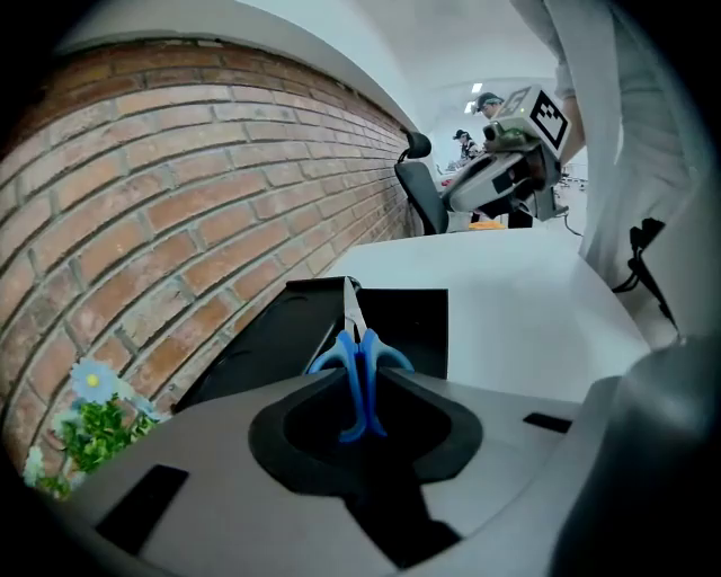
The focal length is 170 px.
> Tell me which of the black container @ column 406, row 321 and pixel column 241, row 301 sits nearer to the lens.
Should be the black container @ column 406, row 321.
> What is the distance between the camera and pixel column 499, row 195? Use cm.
The camera is 14.5 cm from pixel column 499, row 195.
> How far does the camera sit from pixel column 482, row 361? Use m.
Approximately 0.160 m.
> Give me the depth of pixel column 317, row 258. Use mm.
Estimated at 456 mm.
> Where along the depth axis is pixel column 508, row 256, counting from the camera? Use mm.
285 mm.
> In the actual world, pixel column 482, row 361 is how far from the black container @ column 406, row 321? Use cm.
That's roughly 10.7 cm.
